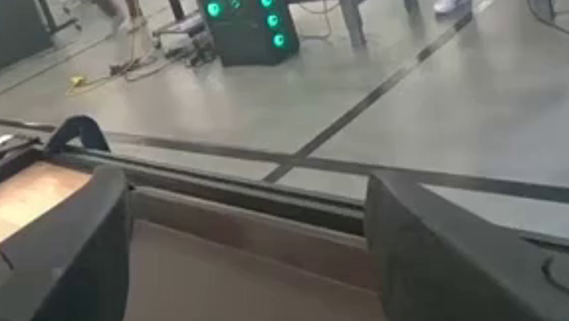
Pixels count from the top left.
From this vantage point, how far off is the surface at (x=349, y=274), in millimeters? Roughly 396 millimeters.
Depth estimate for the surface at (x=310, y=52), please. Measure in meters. Estimated at 3.814 meters.
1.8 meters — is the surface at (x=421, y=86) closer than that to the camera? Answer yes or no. no
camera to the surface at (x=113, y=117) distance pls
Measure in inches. Close to 148.3 inches.
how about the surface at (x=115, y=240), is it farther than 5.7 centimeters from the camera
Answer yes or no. yes
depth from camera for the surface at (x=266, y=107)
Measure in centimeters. About 320.0 centimeters from the camera.
